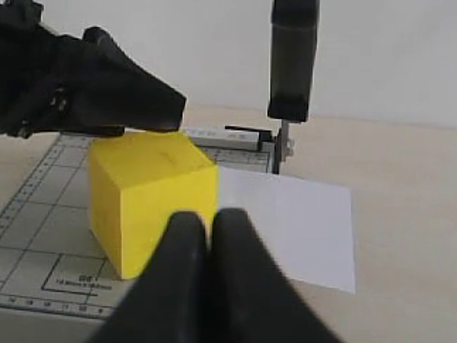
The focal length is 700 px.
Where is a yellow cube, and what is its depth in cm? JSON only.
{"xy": [146, 176], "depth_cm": 39.8}
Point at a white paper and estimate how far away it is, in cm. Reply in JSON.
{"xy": [300, 216], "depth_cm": 47.1}
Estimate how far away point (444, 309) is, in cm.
44.6
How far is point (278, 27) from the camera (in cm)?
26.8
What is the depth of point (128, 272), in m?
0.408
